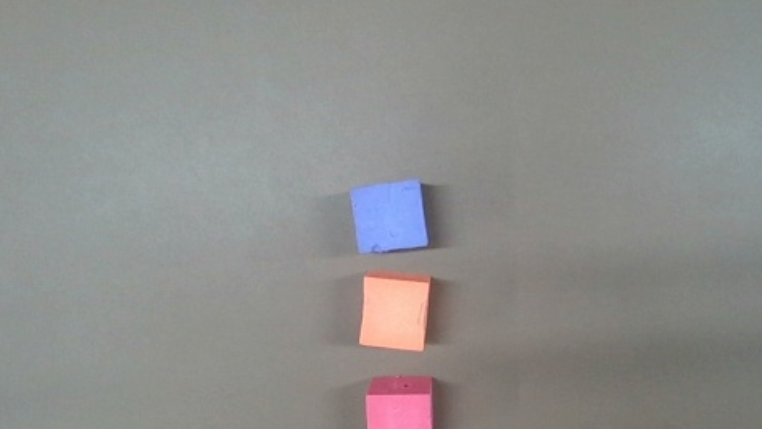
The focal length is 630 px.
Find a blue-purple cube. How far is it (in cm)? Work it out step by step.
Position in the image: (385, 210)
Endpoints: (354, 222), (423, 213)
Size in the image = sqrt((423 - 354)^2 + (222 - 213)^2) = 70 px
True size: about 6.1 cm
Distance = focal length * true size / size in the image = 630 * 6.1 / 70 = 54.9 cm
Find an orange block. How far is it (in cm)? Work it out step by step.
Position in the image: (393, 295)
Endpoints: (391, 347), (398, 273)
Size in the image = sqrt((398 - 391)^2 + (347 - 273)^2) = 74 px
True size: about 6.8 cm
Distance = focal length * true size / size in the image = 630 * 6.8 / 74 = 57.9 cm
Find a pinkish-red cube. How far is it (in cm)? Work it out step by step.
Position in the image: (400, 420)
Endpoints: (366, 416), (432, 416)
Size in the image = 432 - 366 = 66 px
True size: about 6.1 cm
Distance = focal length * true size / size in the image = 630 * 6.1 / 66 = 58.2 cm
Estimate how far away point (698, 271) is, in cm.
61.2
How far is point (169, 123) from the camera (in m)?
0.605
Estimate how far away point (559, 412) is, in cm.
63.6
